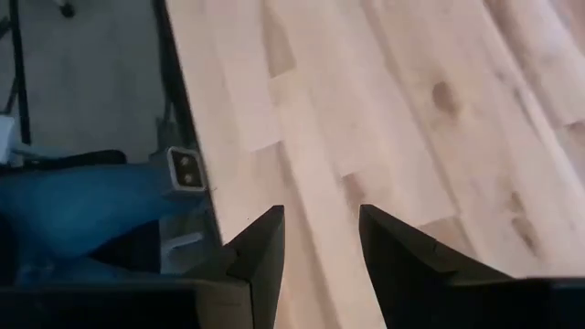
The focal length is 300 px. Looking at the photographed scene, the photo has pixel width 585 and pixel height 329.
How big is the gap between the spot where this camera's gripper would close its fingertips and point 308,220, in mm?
185

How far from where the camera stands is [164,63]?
370mm

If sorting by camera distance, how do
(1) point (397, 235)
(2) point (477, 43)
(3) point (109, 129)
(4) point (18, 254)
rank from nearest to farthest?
(1) point (397, 235) → (2) point (477, 43) → (4) point (18, 254) → (3) point (109, 129)

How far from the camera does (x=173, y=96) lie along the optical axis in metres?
0.357

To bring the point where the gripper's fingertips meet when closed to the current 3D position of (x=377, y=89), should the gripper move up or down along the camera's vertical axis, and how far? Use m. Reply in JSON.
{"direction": "up", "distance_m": 0.094}

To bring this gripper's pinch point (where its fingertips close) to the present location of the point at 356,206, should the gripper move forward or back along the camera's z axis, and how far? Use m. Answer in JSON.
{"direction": "forward", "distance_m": 0.171}

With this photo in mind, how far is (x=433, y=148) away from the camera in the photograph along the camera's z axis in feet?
0.877

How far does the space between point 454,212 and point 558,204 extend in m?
0.076

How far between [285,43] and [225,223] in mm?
206

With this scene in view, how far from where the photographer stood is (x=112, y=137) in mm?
1518

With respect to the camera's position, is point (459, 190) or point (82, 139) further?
point (82, 139)

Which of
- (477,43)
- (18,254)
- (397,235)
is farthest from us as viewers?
(18,254)

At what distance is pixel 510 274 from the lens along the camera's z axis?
0.238 m

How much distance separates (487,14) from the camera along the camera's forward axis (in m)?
0.269

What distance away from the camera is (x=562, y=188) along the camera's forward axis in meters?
0.236

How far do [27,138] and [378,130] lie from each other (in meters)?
2.202

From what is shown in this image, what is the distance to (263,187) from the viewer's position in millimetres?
308

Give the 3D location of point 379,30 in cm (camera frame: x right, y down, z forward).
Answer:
(8.0, -13.7, 29.6)

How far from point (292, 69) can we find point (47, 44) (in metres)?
2.212

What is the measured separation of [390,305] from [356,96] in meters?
0.241

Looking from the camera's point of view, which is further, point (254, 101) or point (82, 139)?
point (82, 139)

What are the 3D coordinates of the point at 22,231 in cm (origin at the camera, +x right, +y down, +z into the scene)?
(-56.0, 13.1, 59.1)

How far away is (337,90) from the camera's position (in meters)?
0.300

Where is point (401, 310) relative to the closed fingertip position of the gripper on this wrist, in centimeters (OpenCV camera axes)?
(1.5, 1.7, -3.6)

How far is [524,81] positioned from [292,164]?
21.9 centimetres

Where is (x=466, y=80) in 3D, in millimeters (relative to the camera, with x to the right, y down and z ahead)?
(151, -78, 267)

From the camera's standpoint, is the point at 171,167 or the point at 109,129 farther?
the point at 109,129
